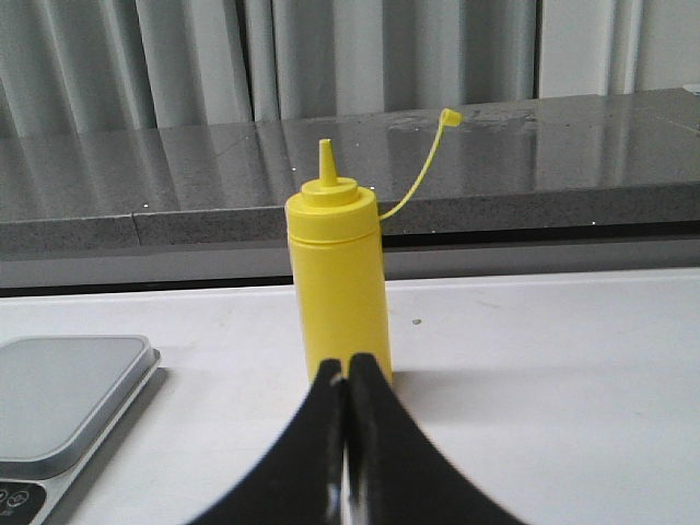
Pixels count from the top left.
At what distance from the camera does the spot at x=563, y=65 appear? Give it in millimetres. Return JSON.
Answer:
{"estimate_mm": 1082}
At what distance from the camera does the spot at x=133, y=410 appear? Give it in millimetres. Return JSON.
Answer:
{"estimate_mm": 432}
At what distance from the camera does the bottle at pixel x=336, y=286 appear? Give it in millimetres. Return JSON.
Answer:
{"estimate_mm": 345}
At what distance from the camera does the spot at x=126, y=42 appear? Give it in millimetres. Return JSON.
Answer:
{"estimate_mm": 1139}
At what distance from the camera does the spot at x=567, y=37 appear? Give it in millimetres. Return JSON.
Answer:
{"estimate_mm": 1058}
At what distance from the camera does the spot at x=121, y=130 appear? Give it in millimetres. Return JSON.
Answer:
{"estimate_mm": 1203}
